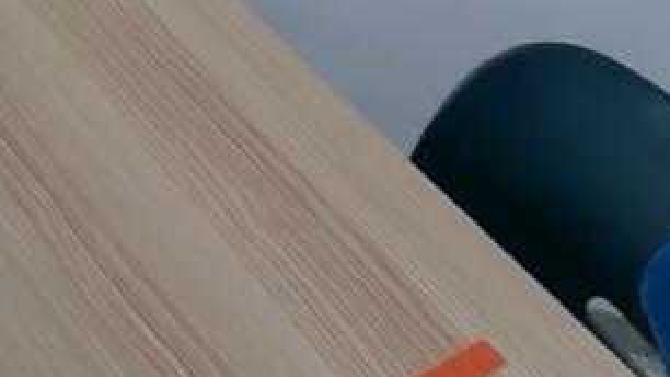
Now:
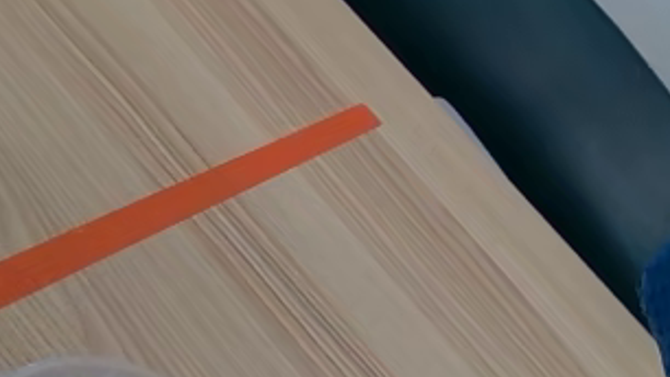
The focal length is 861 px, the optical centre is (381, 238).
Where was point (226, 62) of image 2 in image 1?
[318, 313]
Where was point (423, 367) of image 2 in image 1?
out of view
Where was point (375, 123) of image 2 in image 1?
[498, 363]
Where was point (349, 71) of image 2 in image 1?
[468, 300]
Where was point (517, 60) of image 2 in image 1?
out of view
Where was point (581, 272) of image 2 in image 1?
out of view
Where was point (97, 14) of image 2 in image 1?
[174, 280]
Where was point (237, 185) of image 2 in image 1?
out of view
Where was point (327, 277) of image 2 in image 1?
out of view
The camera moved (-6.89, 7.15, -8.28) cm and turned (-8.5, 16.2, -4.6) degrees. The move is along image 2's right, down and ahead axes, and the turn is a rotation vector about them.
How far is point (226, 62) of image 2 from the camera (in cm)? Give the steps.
In image 1: (318, 313)
Lens distortion: small
Without the rotation = (318, 313) rotated by (8.5, -16.2, 4.6) degrees = (60, 169)
Disparity in x = 60 - 226 = -166 px
Pixels from centre = 60 - 381 = -321 px
Depth = (focal length · move right - pixels from centre · move ahead) / disparity = (861 · (-6.89) - (-321) · (-8.28)) / (-166) = (-5932.29 - 2657.88) / (-166) = -8590.17 / (-166) = 51.7 cm
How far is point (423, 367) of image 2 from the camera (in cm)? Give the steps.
In image 1: out of view, so can't triangulate
Depth by eye ≈ 46.3 cm
